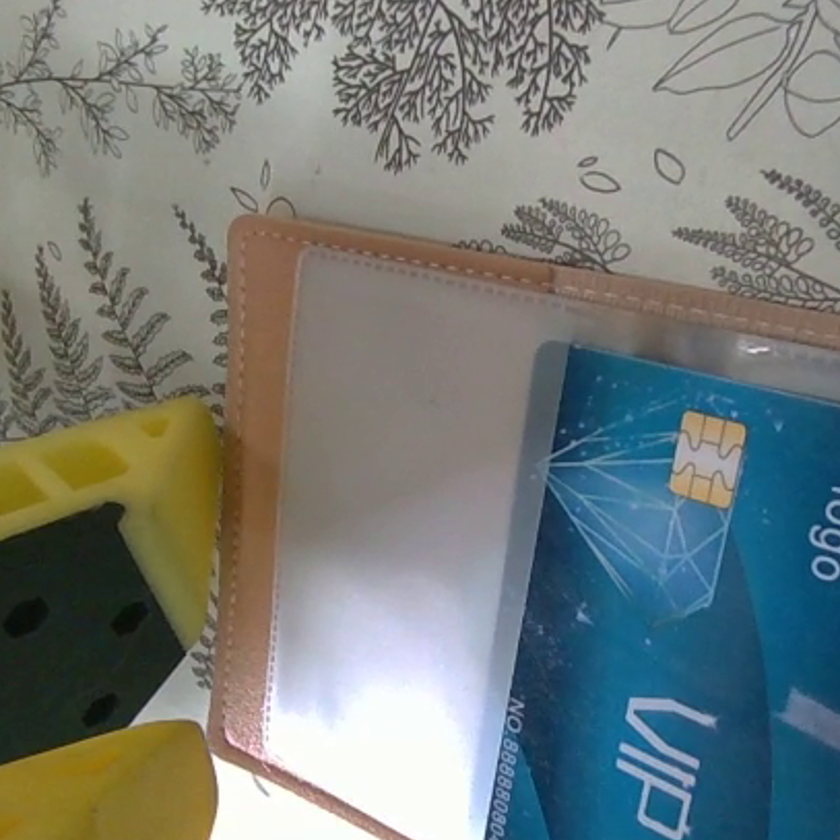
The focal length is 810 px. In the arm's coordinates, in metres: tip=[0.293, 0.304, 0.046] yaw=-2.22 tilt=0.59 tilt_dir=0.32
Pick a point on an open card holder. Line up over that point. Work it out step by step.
Open card holder: at (259, 368)
Going straight down, the gripper lands at: (638, 675)
Gap right in the picture ≈ -0.074 m
Gap up in the picture ≈ 0.044 m
Picture right, in the arm's axes = (cos(yaw), sin(yaw)) = (cos(-2.22), sin(-2.22)) = (-0.605, -0.797)
Picture up, in the arm's axes = (-sin(yaw), cos(yaw)) = (0.797, -0.605)
Move = gap right * picture right + gap up * picture up = -0.074 * (-0.605, -0.797) + 0.044 * (0.797, -0.605) = (0.080, 0.032) m
Target = tip + move = (0.293, 0.304) + (0.080, 0.032) = (0.373, 0.336) m
Length of the move = sqrt(0.080^2 + 0.032^2) = 0.086 m
Lined up to begin with (within 0.02 m)? 0.086 >= 0.02, so no
